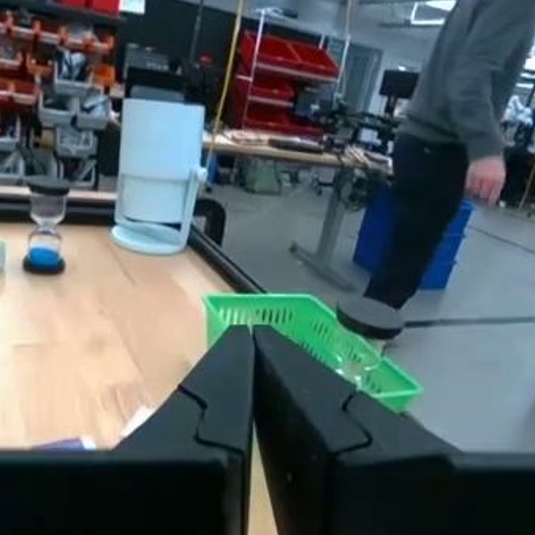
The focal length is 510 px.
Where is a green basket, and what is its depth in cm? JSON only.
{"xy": [293, 312], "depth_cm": 46.7}
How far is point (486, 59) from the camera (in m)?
1.348
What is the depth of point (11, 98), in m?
2.115
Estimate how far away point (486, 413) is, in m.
1.916
